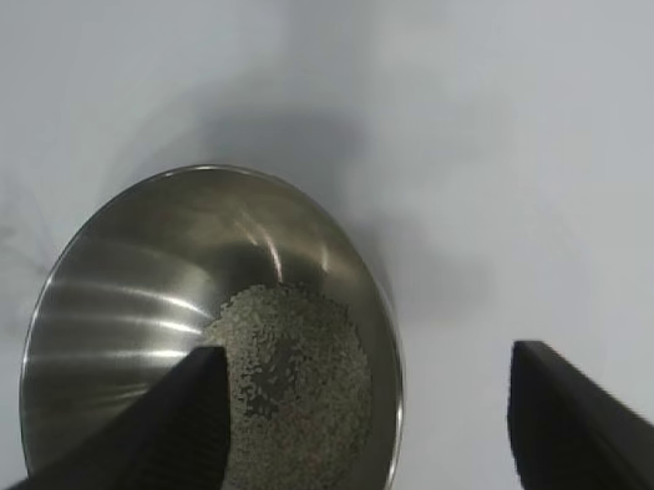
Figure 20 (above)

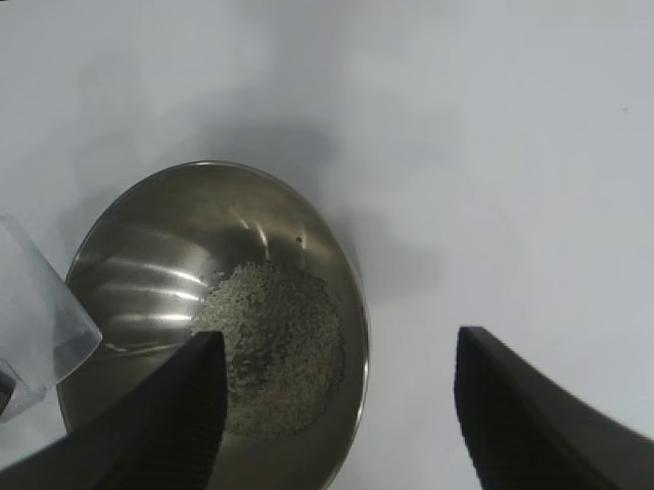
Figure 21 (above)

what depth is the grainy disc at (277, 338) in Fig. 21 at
approx. 347 millimeters
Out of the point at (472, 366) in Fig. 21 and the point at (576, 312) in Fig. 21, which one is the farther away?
the point at (576, 312) in Fig. 21
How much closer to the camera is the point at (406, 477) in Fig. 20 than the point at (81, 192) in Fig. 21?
105 millimeters
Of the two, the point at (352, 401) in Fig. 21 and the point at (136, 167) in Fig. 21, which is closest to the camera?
the point at (352, 401) in Fig. 21
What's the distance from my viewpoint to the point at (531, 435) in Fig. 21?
approx. 81 millimeters
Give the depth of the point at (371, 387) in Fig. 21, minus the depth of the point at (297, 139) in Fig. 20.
-59 millimeters
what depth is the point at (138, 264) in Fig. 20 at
approx. 342 millimeters
